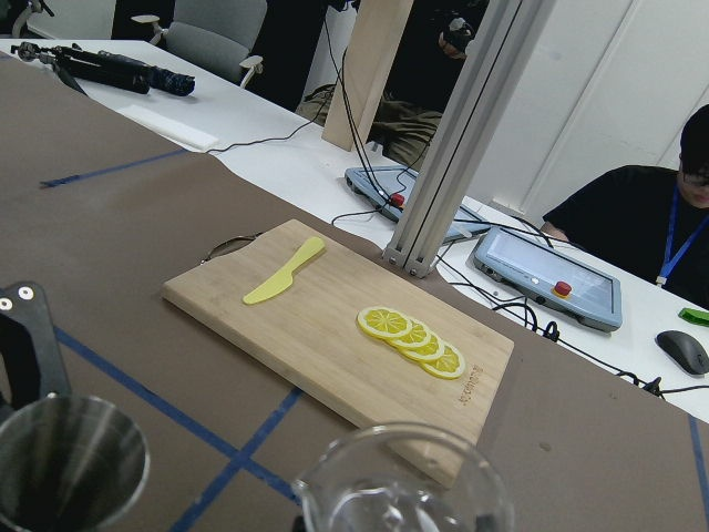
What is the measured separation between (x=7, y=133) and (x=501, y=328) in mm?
705

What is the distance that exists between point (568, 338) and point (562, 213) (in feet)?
2.225

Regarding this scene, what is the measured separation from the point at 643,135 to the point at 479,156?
1.996 meters

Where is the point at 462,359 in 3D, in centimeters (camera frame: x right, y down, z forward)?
(11.4, 10.2, 54.8)

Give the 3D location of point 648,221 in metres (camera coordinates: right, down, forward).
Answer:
(0.777, -0.114, 1.357)

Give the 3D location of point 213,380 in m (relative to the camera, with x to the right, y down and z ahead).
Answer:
(-0.124, 0.101, 0.446)

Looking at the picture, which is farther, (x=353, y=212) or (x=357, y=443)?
(x=353, y=212)

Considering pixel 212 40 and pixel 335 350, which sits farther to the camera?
pixel 212 40

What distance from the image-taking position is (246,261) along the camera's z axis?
1.896 ft

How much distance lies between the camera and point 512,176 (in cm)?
251.3

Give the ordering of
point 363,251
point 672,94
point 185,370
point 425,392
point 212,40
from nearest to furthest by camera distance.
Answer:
point 185,370
point 425,392
point 363,251
point 672,94
point 212,40

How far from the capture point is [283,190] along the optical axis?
3.429 ft

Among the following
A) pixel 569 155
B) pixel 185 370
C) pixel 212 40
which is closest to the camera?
pixel 185 370

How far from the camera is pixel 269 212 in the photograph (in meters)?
0.725

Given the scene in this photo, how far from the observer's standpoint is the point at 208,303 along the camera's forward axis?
0.500m

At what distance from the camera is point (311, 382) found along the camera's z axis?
460 millimetres

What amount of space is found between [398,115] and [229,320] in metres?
1.279

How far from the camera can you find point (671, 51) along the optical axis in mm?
2066

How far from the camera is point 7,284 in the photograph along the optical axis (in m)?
0.463

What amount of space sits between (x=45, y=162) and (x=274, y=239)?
31.3 centimetres

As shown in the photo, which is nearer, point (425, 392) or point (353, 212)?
point (425, 392)

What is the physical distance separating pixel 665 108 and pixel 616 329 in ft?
5.376

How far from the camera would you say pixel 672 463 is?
0.550 meters
